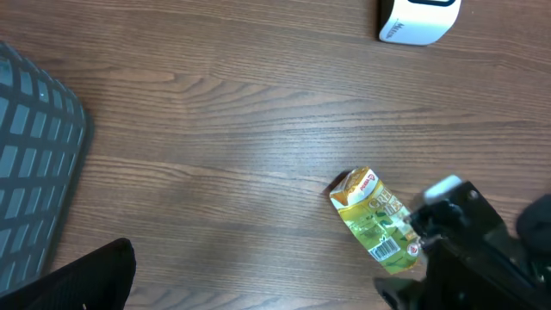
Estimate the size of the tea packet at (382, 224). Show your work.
Actual size ~ 12.5 cm
Edges: (343, 179), (415, 261)
Size in the image = sqrt((415 - 343)**2 + (261 - 179)**2) = 109 px
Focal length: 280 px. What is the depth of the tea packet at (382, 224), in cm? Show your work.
Depth = focal length * actual size / size in the image = 280 * 12.5 / 109 = 32.1 cm
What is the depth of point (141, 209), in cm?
36.4
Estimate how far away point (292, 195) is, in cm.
38.3
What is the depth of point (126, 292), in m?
0.09
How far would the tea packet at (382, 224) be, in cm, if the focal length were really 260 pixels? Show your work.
Depth = focal length * actual size / size in the image = 260 * 12.5 / 109 = 29.8 cm
